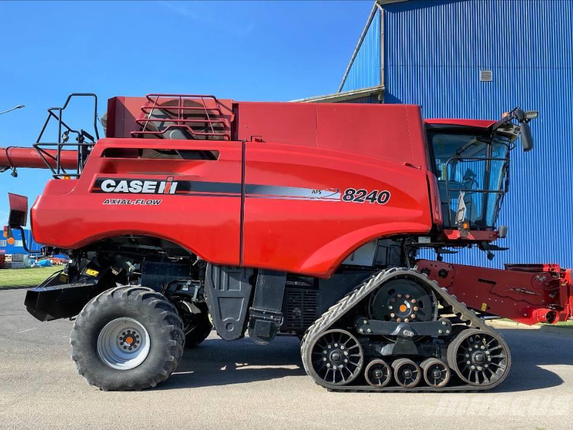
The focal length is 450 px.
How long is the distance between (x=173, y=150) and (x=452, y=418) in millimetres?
4048

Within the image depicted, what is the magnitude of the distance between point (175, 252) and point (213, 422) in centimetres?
221

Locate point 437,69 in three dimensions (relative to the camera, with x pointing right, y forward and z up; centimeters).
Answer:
(545, 1642, 526)

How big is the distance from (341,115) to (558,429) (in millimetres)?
3916

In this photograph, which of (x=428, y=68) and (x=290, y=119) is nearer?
(x=290, y=119)

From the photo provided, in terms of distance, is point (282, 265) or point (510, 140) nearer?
point (282, 265)

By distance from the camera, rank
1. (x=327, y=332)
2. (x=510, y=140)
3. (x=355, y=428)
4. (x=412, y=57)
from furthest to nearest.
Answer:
(x=412, y=57), (x=510, y=140), (x=327, y=332), (x=355, y=428)

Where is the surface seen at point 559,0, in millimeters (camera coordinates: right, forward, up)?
(10066, 16845, 7910)

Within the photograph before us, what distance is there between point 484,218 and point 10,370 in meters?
6.43

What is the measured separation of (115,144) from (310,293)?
2922mm

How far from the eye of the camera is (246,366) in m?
6.15

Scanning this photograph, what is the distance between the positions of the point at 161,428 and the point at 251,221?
2.27 metres

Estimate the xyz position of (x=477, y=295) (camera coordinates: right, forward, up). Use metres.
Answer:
(2.60, 6.19, -1.10)

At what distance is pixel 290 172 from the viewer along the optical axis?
205 inches

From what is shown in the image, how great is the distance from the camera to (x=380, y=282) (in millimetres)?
4990

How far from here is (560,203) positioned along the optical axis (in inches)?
650

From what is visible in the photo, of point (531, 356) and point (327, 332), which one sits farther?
point (531, 356)

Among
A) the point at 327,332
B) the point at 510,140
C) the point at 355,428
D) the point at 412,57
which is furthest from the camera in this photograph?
the point at 412,57

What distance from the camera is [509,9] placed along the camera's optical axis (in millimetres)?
16587

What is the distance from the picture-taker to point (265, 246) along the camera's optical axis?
513 centimetres

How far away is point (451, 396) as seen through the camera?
16.2 feet

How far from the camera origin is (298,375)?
5.69 metres

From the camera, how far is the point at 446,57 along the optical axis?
16447 millimetres
